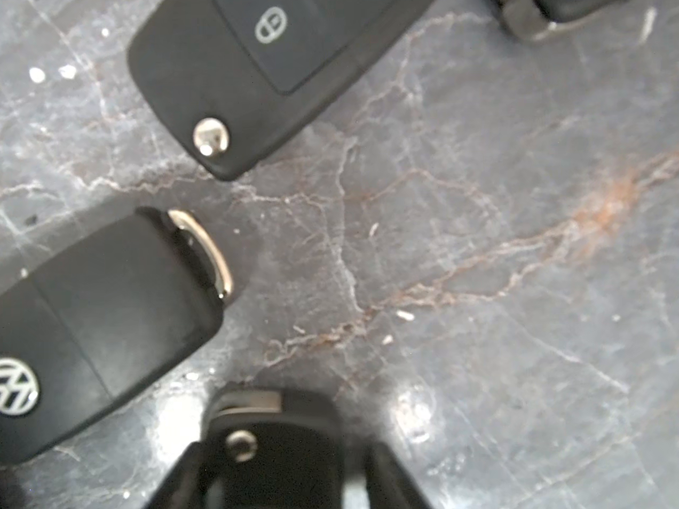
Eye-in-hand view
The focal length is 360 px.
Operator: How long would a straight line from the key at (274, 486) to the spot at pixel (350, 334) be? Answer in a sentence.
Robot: The spot at pixel (350, 334) lies at a distance from the key at (274, 486) of about 0.036 m.
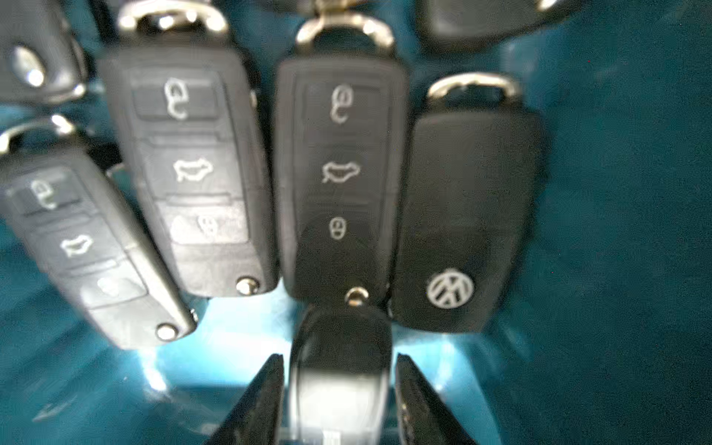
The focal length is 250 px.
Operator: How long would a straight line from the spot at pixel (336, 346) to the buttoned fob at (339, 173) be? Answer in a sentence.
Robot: The buttoned fob at (339, 173) lies at a distance from the spot at pixel (336, 346) of about 0.049 m.
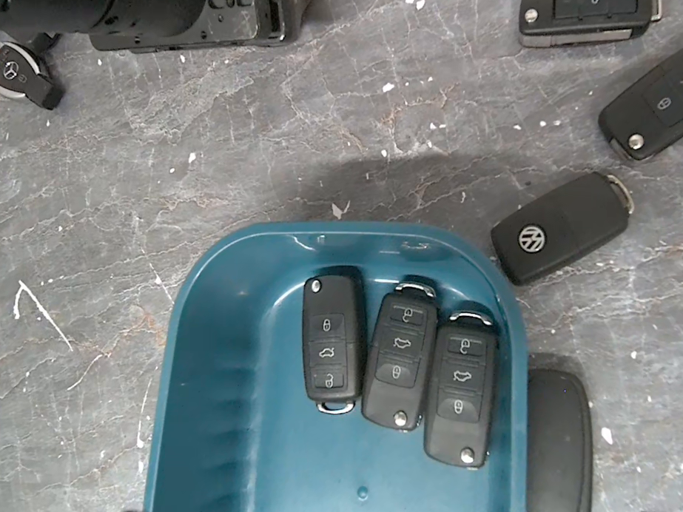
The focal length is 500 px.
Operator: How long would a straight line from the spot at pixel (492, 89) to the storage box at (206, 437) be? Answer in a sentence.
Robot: The storage box at (206, 437) lies at a distance from the spot at pixel (492, 89) of about 0.231 m.
